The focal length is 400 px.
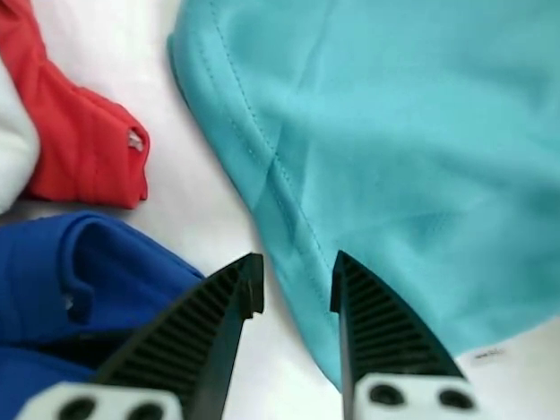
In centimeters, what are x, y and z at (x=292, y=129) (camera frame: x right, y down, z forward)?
(0.4, -2.7, 13.6)

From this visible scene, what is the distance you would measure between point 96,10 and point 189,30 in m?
0.03

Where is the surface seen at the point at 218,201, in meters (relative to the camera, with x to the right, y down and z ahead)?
(-0.022, -0.003, 0.145)

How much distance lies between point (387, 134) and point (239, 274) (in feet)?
0.23

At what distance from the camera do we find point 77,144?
117mm

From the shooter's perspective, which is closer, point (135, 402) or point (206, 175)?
point (135, 402)

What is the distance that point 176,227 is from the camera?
0.15m

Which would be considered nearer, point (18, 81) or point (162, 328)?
point (162, 328)

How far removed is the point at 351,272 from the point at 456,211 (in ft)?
0.18

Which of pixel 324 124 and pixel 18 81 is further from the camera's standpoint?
pixel 324 124

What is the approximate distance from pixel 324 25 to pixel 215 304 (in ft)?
0.30

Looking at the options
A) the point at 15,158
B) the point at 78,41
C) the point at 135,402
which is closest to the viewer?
the point at 135,402

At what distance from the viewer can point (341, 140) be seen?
137 mm

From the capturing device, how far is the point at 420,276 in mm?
151

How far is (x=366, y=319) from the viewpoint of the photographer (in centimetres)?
9.6

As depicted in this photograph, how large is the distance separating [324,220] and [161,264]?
0.06 m

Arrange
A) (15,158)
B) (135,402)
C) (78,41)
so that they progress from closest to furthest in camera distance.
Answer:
1. (135,402)
2. (15,158)
3. (78,41)

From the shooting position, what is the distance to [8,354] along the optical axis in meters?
0.11

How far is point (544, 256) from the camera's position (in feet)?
0.49

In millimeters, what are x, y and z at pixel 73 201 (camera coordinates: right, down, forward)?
(-64, -3, 126)

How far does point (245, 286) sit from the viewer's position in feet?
0.37

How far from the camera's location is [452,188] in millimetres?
143

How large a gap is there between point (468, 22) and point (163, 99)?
101 mm
